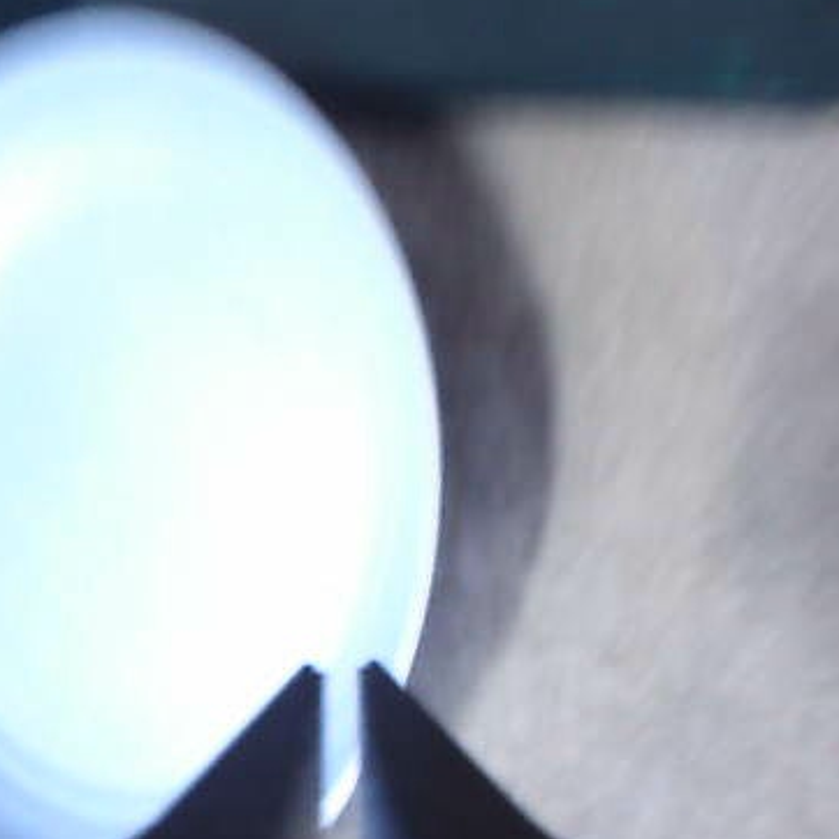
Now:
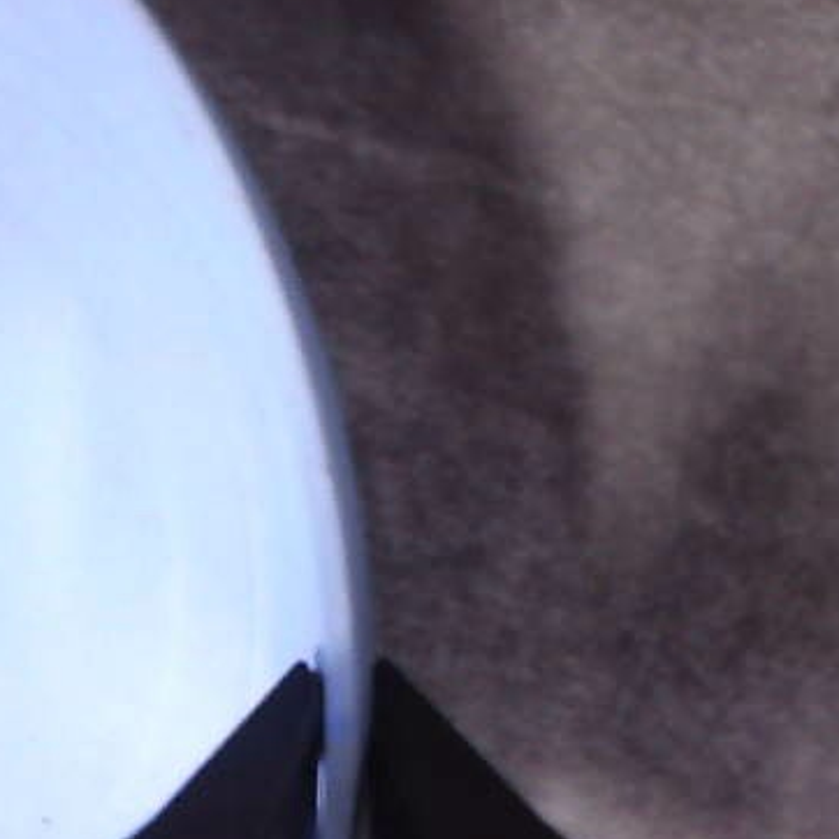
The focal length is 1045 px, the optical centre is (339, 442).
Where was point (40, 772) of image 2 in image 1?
[182, 640]
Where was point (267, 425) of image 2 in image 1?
[338, 373]
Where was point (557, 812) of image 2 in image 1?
[525, 586]
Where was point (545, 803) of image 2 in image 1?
[518, 583]
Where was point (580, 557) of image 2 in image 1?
[528, 425]
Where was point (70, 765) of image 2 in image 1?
[205, 628]
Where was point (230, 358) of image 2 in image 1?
[315, 336]
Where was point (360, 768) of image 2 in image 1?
on the gripper
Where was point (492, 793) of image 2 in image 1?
on the gripper
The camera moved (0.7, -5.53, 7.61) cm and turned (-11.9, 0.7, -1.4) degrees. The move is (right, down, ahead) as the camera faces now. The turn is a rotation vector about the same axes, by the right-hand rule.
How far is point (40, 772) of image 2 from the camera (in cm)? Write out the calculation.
In image 1: (182, 640)
Lens distortion: small
Corrected for the turn = (182, 640) rotated by (11.9, -0.7, 1.4) degrees = (170, 417)
Parallax in y = 417 - 772 = -355 px
Pixels from centre = 417 - 442 = -25 px
Depth = (focal length × move down - pixels from centre × move ahead) / parallax = (1045 × (-5.53) - (-25) × 7.61) / (-355) = (-5778.85 - (-190.25)) / (-355) = -5588.6 / (-355) = 15.7 cm
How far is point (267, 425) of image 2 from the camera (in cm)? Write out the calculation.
In image 1: (338, 373)
Lens distortion: small
Corrected for the turn = (338, 373) rotated by (11.9, -0.7, 1.4) degrees = (329, 149)
Parallax in y = 149 - 425 = -276 px
Pixels from centre = 149 - 442 = -293 px
Depth = (focal length × move down - pixels from centre × move ahead) / parallax = (1045 × (-5.53) - (-293) × 7.61) / (-276) = (-5778.85 - (-2229.73)) / (-276) = -3549.12 / (-276) = 12.9 cm
